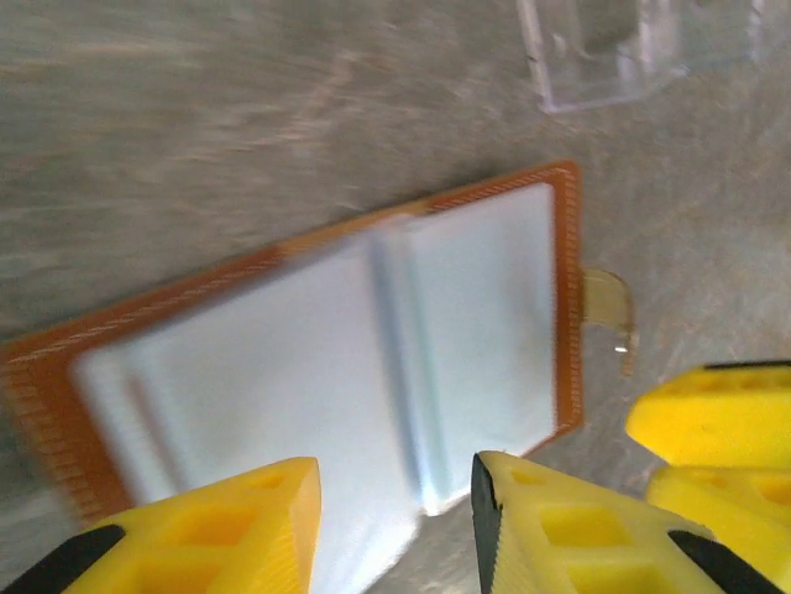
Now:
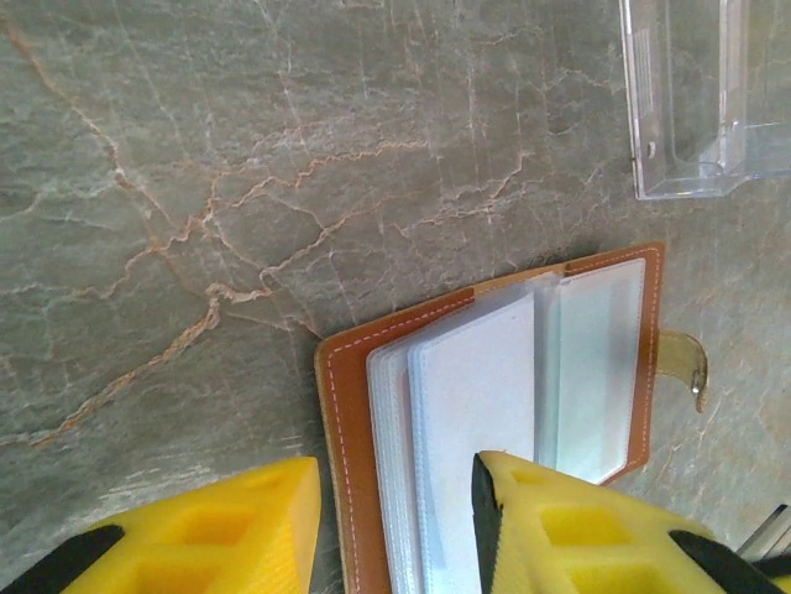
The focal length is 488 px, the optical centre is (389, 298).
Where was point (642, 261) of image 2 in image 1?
[546, 188]
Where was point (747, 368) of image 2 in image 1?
[716, 301]
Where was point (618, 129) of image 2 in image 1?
[504, 18]
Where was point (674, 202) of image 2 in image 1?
[602, 115]
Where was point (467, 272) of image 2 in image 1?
[273, 223]
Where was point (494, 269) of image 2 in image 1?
[319, 215]
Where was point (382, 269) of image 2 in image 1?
[116, 230]
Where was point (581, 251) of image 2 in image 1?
[464, 184]
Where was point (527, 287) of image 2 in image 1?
[358, 238]
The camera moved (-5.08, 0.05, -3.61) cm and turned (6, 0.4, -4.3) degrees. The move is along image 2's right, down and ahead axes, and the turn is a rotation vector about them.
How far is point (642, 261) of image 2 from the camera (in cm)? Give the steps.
Same point in image 1: (546, 188)
Lens distortion: small
With the camera's turn undone = (546, 188) rotated by (-6, -0.4, 4.3) degrees = (545, 252)
Shift in x = 545 - 642 = -97 px
Pixels from centre = 545 - 389 = 156 px
Depth = (focal length × move right - pixels from centre × move ahead) / shift = (488 × (-5.08) - 156 × (-3.61)) / (-97) = (-2479.04 - (-563.16)) / (-97) = -1915.88 / (-97) = 19.8 cm
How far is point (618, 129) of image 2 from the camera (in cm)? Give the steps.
Same point in image 1: (504, 18)
Lens distortion: small
With the camera's turn undone = (504, 18) rotated by (-6, -0.4, 4.3) degrees = (512, 91)
Shift in x = 512 - 618 = -106 px
Pixels from centre = 512 - 389 = 123 px
Depth = (focal length × move right - pixels from centre × move ahead) / shift = (488 × (-5.08) - 123 × (-3.61)) / (-106) = (-2479.04 - (-444.03)) / (-106) = -2035.01 / (-106) = 19.2 cm
